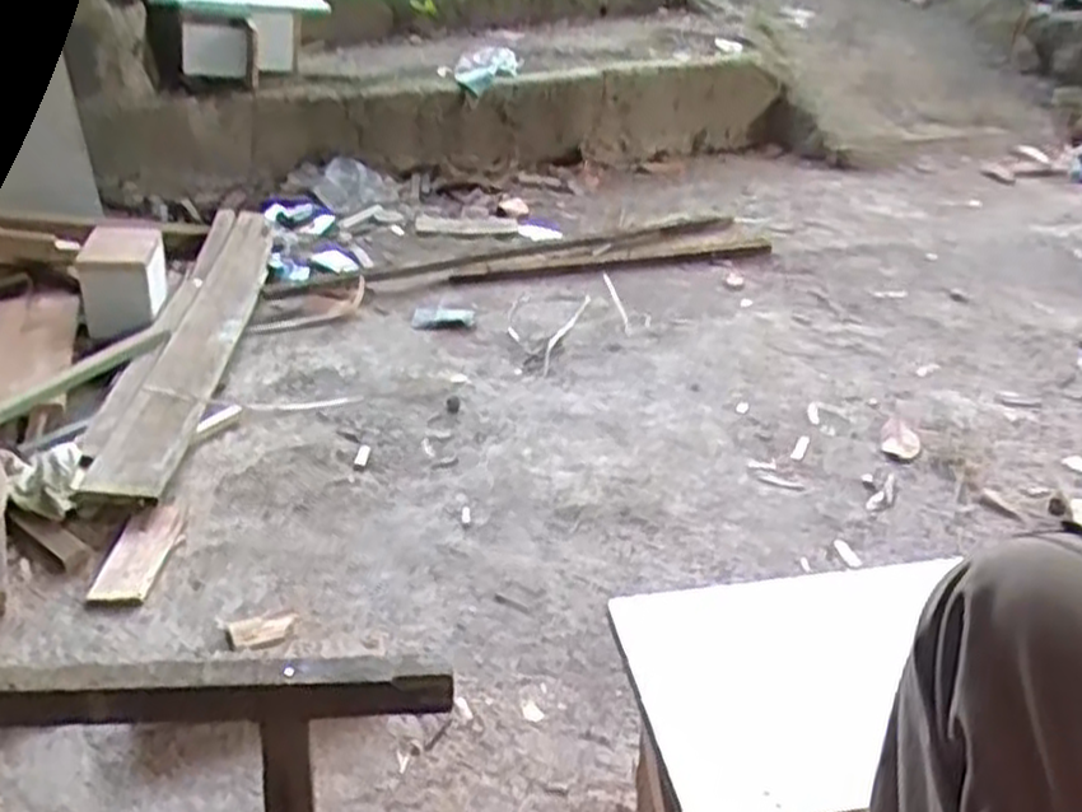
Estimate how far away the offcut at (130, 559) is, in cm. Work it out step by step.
Endpoints: (174, 501), (109, 605)
True size: about 14.5 cm
Apparent size = sqrt((174 - 109)^2 + (605 - 501)^2) = 123 px
Focal length: about 1000 px
Distance = focal length * true size / apparent size = 1000 * 14.5 / 123 = 117.9 cm
